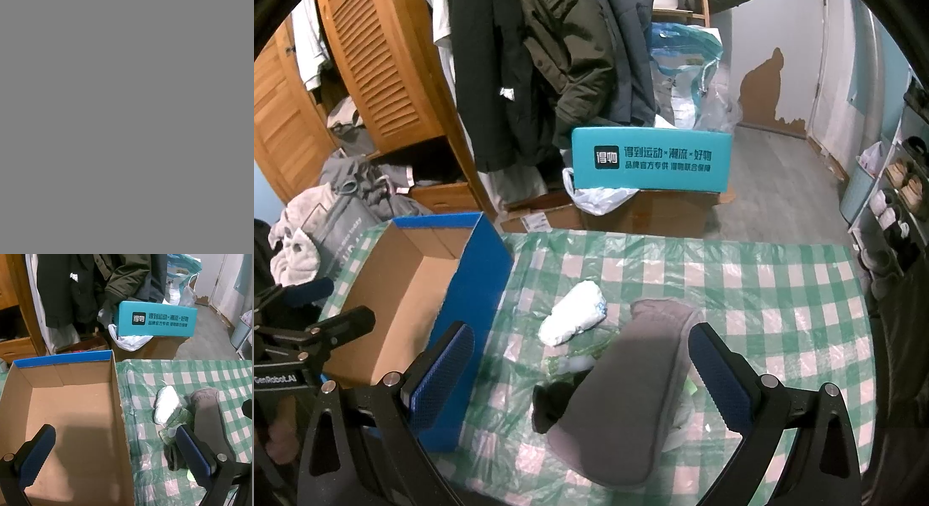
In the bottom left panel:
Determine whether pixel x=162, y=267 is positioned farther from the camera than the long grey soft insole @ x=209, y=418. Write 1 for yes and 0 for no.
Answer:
1
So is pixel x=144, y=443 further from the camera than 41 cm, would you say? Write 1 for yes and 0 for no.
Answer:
0
